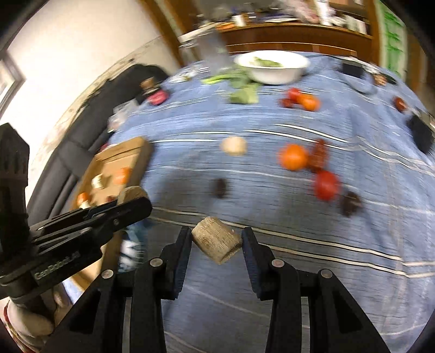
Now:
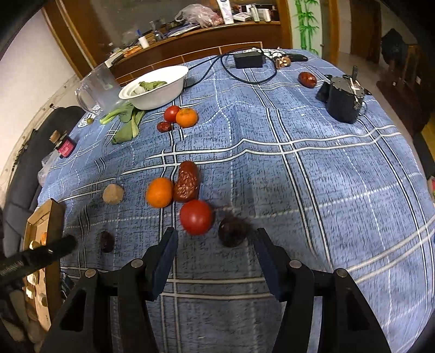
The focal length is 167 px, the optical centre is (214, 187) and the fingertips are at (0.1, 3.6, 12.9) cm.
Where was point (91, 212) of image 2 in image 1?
[202, 158]
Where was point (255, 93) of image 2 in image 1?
[362, 101]
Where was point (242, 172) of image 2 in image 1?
[355, 162]
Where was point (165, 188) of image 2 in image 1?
[300, 155]
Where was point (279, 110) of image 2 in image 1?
[380, 123]
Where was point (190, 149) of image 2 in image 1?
[316, 130]
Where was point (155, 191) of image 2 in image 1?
[292, 155]
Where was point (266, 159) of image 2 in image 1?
[371, 159]
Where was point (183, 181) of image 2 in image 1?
[320, 154]
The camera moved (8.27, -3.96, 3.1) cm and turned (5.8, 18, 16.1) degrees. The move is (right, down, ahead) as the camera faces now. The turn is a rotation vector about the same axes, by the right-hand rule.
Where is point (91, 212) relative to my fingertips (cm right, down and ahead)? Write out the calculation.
Match in image 1: (202, 158)
Lens distortion: too large to triangulate
Depth by eye ≈ 20.5 cm
Right of the camera ≈ -19.0 cm
Down from the camera ≈ 4.0 cm
From the fingertips = (right, down, depth) − fingertips = (-19.0, 4.0, 20.5) − (0.1, 3.6, 12.9) = (-19.1, 0.4, 7.6) cm
If I closed now, would that point be between the fingertips? no
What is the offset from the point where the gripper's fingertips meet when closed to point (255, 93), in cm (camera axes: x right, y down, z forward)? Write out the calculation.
Match in image 1: (362, 101)
Lens distortion: too large to triangulate
Depth by eye ≈ 23.8 cm
Right of the camera ≈ 6.6 cm
Down from the camera ≈ -15.4 cm
From the fingertips = (right, down, depth) − fingertips = (6.6, -15.4, 23.8) − (0.1, 3.6, 12.9) = (6.5, -19.0, 10.9) cm
If I closed now, would that point be between the fingertips? no
